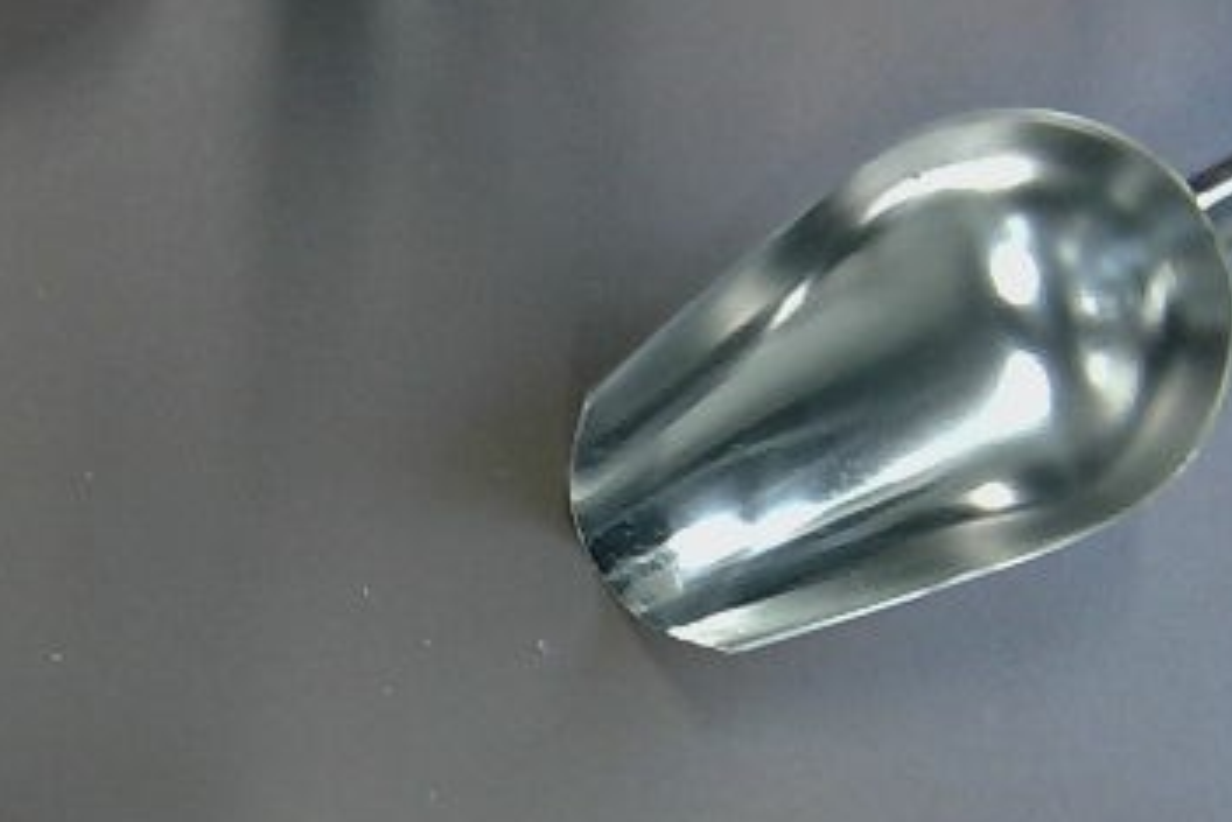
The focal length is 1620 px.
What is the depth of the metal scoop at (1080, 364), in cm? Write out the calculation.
Physical size ≈ 9.3 cm
Edges: (959, 122), (1147, 497)
Apparent size = √((1147 - 959)² + (497 - 122)²) = 419 px
Distance from the camera = focal length · physical size / apparent size = 1620 · 9.3 / 419 = 36.0 cm
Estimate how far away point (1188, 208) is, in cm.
34.7
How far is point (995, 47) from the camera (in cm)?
40.2
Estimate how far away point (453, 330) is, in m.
0.393
